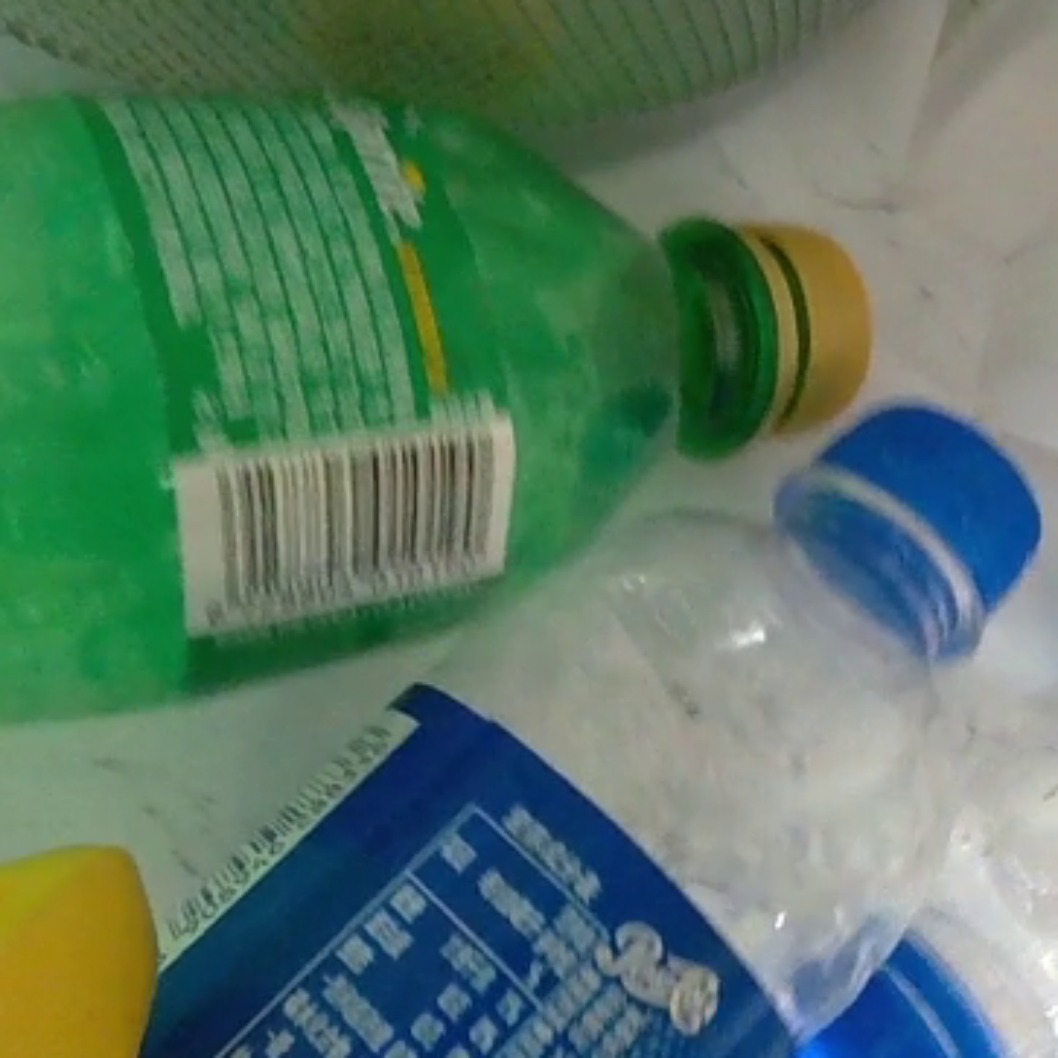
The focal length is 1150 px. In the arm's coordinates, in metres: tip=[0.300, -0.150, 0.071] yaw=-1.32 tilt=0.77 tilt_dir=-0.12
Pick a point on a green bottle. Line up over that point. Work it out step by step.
Green bottle: pixel (39, 418)
Where the gripper would land: (621, 909)
Error right in the picture ≈ -0.048 m
Error up in the picture ≈ 0.037 m
Picture right, in the arm's axes = (cos(yaw), sin(yaw)) = (cos(-1.32), sin(-1.32)) = (0.248, -0.969)
Picture up, in the arm's axes = (-sin(yaw), cos(yaw)) = (0.969, 0.248)
Move = error right × picture right + error up × picture up = -0.048 × (0.248, -0.969) + 0.037 × (0.969, 0.248) = (0.024, 0.056) m
New position = tip + move = (0.300, -0.150) + (0.024, 0.056) = (0.324, -0.094) m
Length of the move = √(0.024² + 0.056²) = 0.061 m
Already lined up (within 0.02 m)? 0.061 ≥ 0.02, so no
